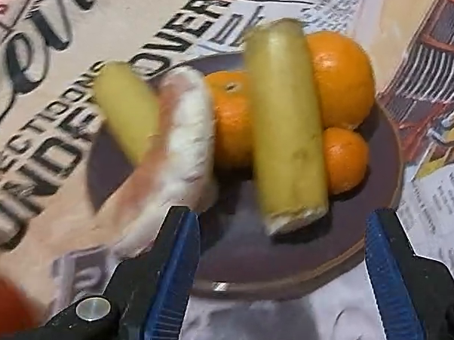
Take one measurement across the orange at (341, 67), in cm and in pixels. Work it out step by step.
Real size ~ 5.9 cm
Edge pixels: (335, 32), (353, 128)
Apparent size = sqrt((353 - 335)**2 + (128 - 32)**2) = 98 px
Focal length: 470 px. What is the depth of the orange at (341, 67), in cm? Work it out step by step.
Distance from the camera = focal length * real size / apparent size = 470 * 5.9 / 98 = 28.3 cm
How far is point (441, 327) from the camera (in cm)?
7.3
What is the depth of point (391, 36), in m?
0.366
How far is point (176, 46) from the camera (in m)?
0.392
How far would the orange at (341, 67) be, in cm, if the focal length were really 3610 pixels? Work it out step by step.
Distance from the camera = focal length * real size / apparent size = 3610 * 5.9 / 98 = 217.3 cm
